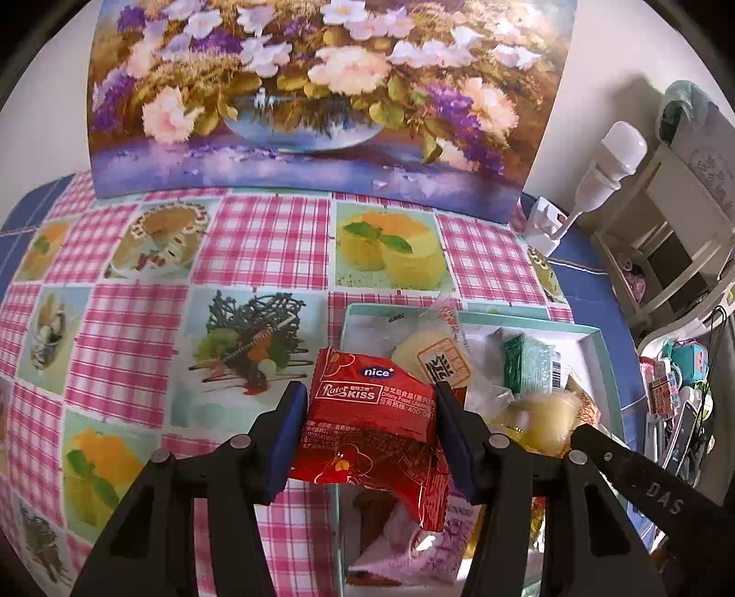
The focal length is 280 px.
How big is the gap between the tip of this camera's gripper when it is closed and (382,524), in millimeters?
92

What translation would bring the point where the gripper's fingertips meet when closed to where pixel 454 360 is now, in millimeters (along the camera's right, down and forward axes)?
(53, -8, 34)

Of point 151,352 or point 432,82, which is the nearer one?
point 151,352

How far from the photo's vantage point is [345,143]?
259 millimetres

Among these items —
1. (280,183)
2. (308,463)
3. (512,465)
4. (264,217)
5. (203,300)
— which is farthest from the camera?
(280,183)

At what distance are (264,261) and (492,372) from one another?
0.221 m

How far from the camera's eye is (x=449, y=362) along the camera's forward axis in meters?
0.164

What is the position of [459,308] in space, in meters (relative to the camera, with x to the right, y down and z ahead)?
(0.086, -0.006, 0.252)

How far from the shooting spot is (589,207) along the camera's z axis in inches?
7.78

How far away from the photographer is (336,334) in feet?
0.712

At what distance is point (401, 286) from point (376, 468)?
0.179 m

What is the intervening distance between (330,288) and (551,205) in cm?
32.5

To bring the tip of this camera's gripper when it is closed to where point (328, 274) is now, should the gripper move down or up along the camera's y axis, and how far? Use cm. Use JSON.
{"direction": "up", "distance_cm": 7.0}

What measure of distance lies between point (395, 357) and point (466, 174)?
9.59 inches

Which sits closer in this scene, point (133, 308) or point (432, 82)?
point (133, 308)

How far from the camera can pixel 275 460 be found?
7.3 cm

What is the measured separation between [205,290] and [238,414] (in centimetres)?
10.8

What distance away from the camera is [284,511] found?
0.478 ft

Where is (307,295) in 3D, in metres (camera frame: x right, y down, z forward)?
(-0.048, -0.016, 0.228)

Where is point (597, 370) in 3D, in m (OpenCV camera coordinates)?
(0.264, 0.063, 0.238)

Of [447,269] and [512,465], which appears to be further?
[447,269]

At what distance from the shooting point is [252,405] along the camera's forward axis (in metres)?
0.177

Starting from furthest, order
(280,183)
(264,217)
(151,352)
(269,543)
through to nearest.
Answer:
(280,183) → (264,217) → (151,352) → (269,543)

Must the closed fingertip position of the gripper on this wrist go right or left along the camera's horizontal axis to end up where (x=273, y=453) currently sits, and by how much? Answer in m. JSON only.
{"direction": "left", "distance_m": 0.027}

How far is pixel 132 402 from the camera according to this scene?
15.2 cm

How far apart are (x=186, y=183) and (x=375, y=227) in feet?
0.771

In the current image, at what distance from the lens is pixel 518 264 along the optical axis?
1.007 ft
